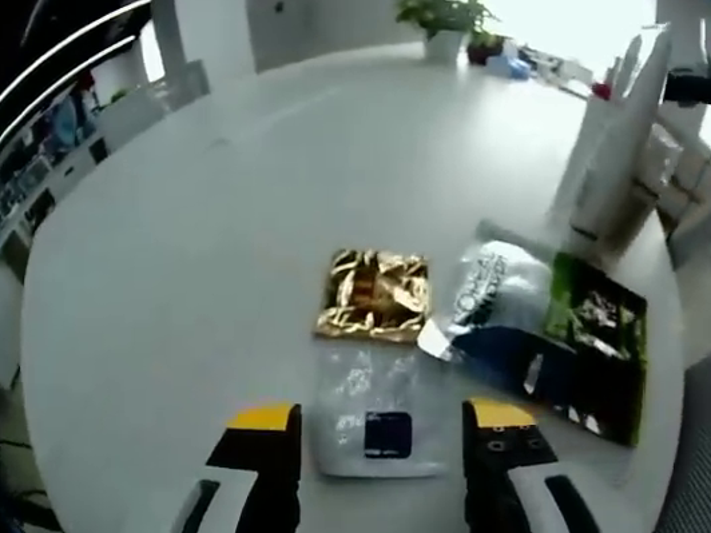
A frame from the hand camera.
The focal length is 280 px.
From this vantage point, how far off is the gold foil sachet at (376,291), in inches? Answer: 6.6 in
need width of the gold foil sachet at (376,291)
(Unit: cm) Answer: 6.1 cm
